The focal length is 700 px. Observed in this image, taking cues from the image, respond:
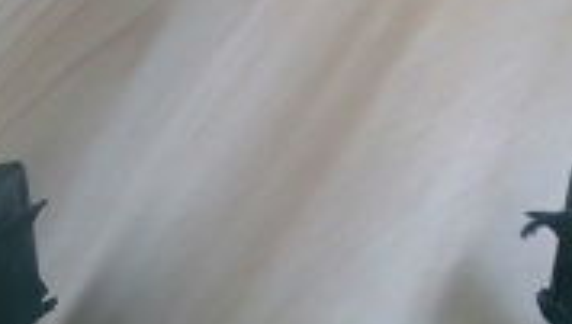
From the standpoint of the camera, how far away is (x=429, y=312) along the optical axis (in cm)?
11.2

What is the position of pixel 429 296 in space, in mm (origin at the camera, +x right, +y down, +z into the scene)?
(23, 22, 113)

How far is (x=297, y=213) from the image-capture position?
117 mm

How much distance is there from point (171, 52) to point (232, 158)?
2.4 centimetres

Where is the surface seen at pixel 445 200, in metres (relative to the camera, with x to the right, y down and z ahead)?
(0.027, 0.007, 0.120)

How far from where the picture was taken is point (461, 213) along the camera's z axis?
11.9 centimetres

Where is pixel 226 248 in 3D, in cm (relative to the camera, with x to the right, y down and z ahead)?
(-1.0, 1.4, 11.4)

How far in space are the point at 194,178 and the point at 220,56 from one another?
24 millimetres

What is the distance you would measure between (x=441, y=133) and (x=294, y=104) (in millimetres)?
27

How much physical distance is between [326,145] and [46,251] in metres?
0.050

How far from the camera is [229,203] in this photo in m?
0.117

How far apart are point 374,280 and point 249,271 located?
0.020m

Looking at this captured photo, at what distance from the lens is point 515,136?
0.415 ft

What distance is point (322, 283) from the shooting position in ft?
0.369

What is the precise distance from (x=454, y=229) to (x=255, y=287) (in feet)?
0.115

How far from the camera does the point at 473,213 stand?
0.120 m

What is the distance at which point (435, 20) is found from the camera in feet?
0.444

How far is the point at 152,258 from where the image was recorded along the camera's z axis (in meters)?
0.112
